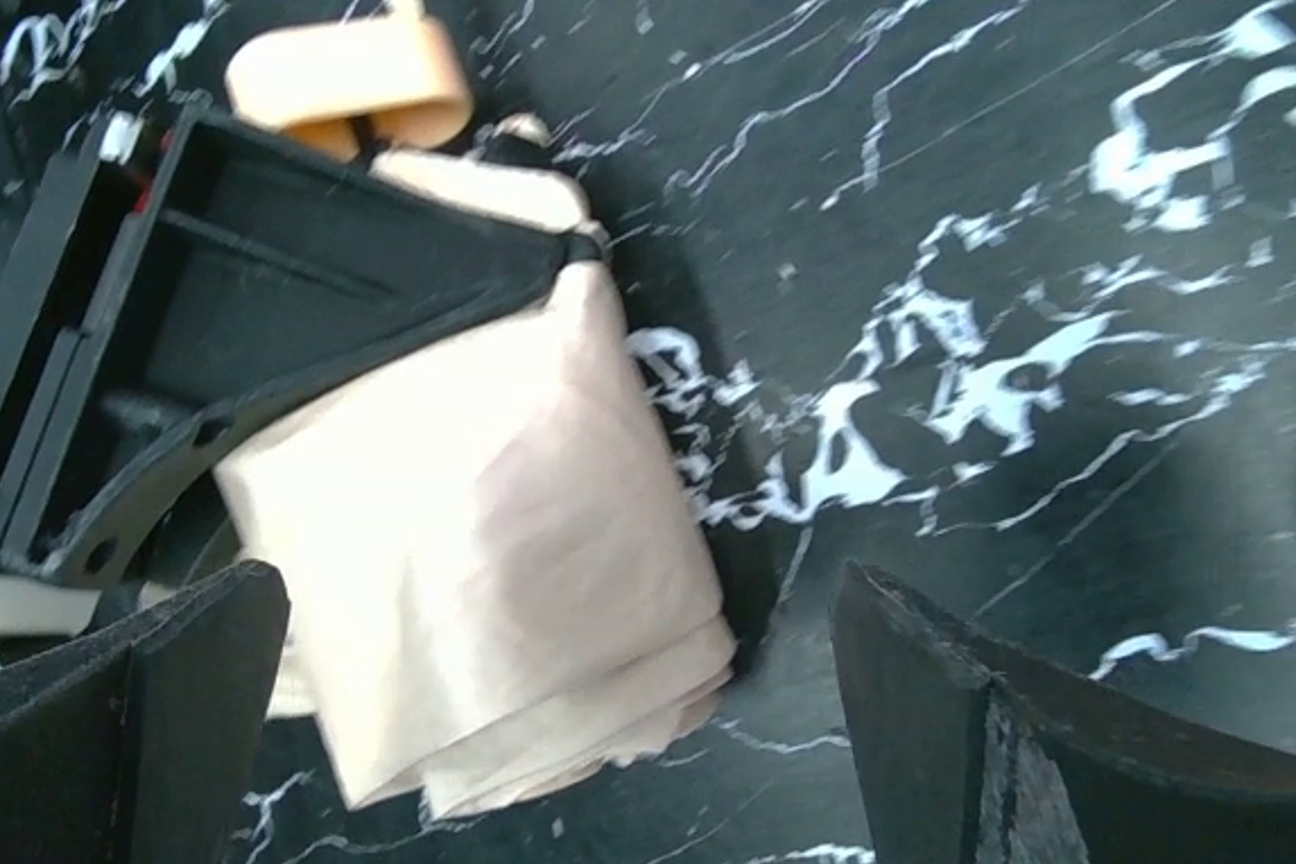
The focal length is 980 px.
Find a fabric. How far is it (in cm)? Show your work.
Pixel: (458, 503)
Edges: (394, 362), (544, 791)
Size in pixels = √((544 - 394)² + (791 - 362)²) = 454 px
Real size ≈ 9.2 cm
Depth = focal length · real size / size in pixels = 980 · 9.2 / 454 = 19.9 cm
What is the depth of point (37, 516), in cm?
18.4
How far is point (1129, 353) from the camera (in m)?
0.195
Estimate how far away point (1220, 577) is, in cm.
19.0
